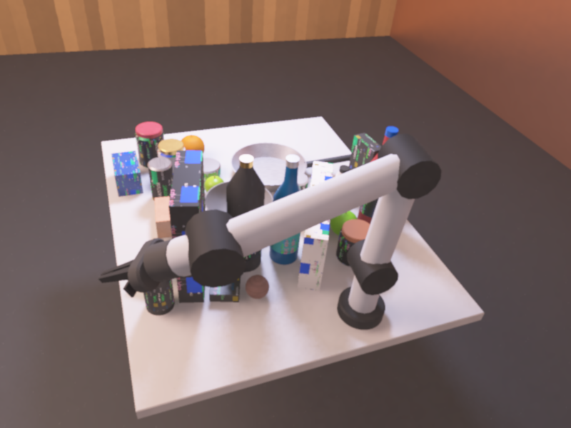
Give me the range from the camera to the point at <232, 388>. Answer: Estimated at 0.96 m.
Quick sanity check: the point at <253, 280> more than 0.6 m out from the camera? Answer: yes
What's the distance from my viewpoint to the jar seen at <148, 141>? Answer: Estimated at 1.43 m.
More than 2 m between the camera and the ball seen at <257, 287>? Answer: no
